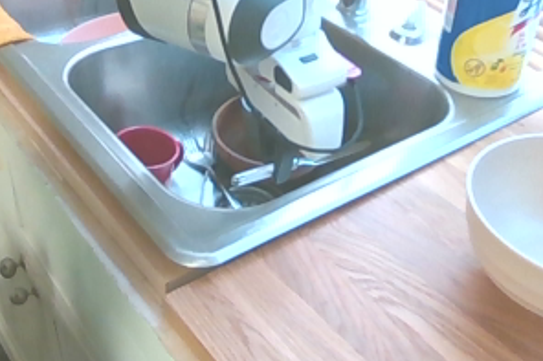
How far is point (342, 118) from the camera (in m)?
0.758
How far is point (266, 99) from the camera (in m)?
0.828
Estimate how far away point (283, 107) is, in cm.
79.6
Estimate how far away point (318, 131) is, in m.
0.751
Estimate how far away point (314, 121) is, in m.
0.744
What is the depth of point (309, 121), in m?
0.743
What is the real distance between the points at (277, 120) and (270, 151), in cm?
7.5
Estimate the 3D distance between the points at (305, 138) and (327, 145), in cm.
2.4
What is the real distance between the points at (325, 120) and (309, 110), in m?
0.023
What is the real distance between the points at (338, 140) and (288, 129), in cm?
5.9
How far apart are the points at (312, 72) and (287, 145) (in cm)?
13.9
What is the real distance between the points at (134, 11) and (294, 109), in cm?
20.3
